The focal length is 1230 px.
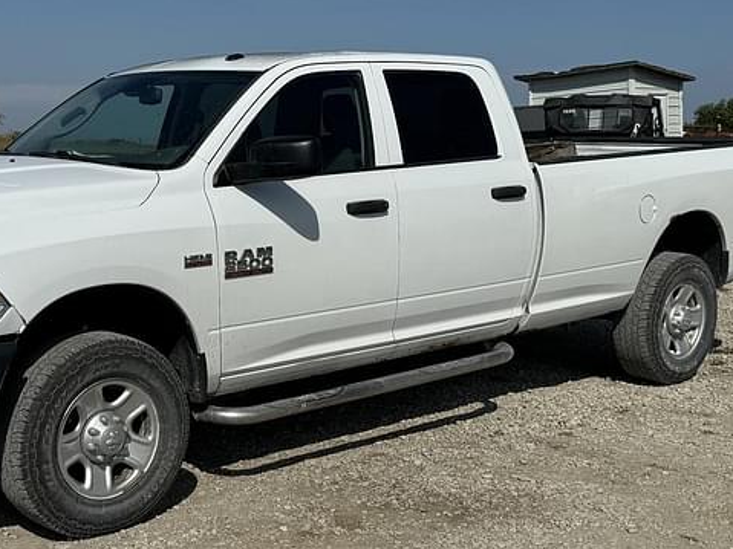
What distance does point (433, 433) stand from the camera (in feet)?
21.5

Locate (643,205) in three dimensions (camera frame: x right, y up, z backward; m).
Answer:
(1.60, 0.40, -7.40)

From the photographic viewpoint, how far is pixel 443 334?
633 centimetres

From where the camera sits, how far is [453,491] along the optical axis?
5.64 meters

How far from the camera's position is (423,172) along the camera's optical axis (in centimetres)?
609

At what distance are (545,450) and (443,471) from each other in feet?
2.24

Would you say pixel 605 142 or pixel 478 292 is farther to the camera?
pixel 605 142

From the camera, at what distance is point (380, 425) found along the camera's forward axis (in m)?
6.66

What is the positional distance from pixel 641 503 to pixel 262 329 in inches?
72.2

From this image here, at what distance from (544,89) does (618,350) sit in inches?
847

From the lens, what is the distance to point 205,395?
17.5 ft

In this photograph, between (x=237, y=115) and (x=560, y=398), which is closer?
(x=237, y=115)

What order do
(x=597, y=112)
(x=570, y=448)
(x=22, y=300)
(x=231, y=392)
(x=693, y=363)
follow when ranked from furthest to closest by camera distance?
(x=597, y=112) → (x=693, y=363) → (x=570, y=448) → (x=231, y=392) → (x=22, y=300)

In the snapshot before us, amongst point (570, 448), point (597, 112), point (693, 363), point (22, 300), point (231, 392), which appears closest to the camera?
point (22, 300)

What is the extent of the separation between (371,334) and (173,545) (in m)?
1.55

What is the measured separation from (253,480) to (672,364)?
10.4 ft

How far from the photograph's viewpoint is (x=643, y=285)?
7.59 metres

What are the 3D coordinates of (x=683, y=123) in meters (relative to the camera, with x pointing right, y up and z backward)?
(7.49, 3.61, -30.49)

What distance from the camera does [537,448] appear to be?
6.36 metres

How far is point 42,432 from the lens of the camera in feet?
15.2

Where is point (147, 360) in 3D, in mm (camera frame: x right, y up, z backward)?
(-888, -348, -4932)

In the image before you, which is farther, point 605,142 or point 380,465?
point 605,142

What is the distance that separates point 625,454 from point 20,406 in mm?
3145
